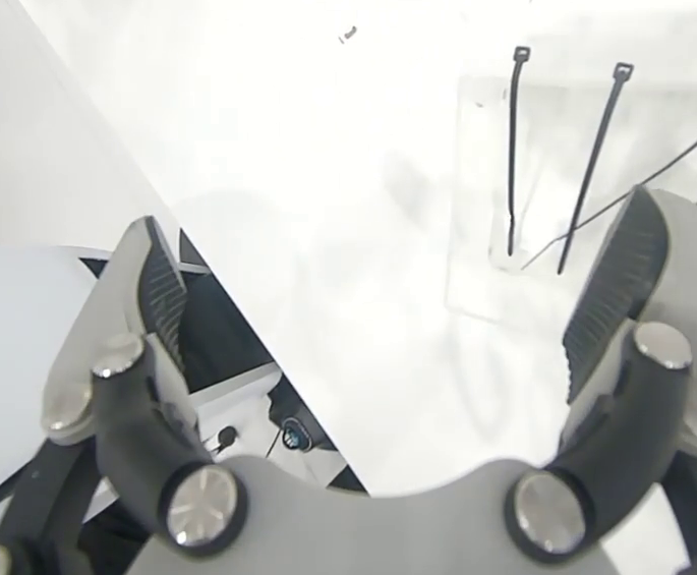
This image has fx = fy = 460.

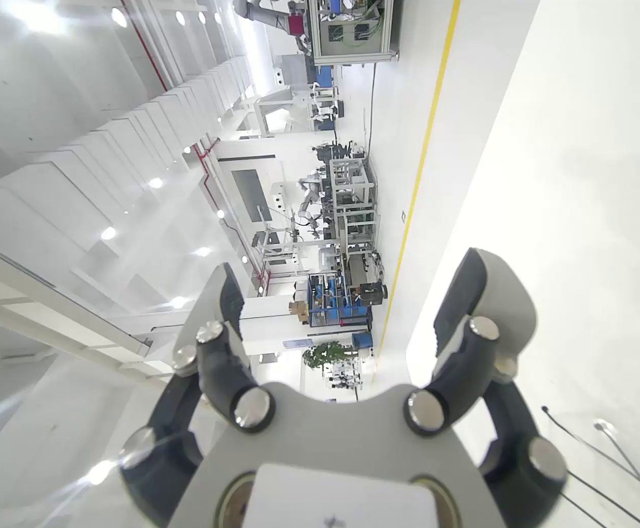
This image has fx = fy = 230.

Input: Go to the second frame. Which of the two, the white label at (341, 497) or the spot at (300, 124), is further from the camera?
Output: spot at (300, 124)
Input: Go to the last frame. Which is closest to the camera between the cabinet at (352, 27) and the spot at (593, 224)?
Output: spot at (593, 224)
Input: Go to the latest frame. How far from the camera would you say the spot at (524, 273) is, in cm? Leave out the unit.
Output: 25.4
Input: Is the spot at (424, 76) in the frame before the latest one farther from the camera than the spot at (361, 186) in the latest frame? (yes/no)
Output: No.
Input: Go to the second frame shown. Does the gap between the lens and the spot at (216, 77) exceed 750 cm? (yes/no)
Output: No.
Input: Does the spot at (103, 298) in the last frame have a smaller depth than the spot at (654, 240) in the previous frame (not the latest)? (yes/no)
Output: No.
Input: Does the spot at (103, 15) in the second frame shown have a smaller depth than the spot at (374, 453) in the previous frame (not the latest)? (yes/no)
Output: No.
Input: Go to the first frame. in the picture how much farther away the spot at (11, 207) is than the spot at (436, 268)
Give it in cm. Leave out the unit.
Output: 218.0
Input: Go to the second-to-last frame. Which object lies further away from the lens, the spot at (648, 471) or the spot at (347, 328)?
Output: spot at (347, 328)
